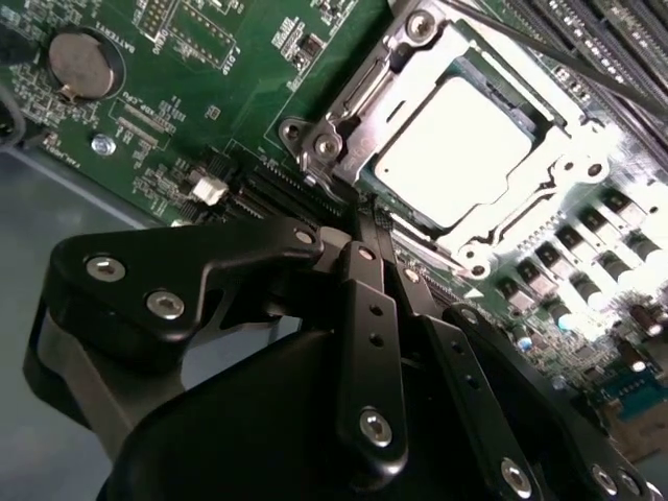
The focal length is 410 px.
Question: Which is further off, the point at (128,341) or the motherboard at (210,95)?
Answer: the motherboard at (210,95)

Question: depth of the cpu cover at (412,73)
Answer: about 13 cm

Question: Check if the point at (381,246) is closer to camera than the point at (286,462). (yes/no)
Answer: no

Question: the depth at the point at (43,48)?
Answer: about 13 cm

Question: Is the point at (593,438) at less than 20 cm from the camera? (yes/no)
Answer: yes

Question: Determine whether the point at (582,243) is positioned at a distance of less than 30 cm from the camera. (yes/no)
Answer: yes

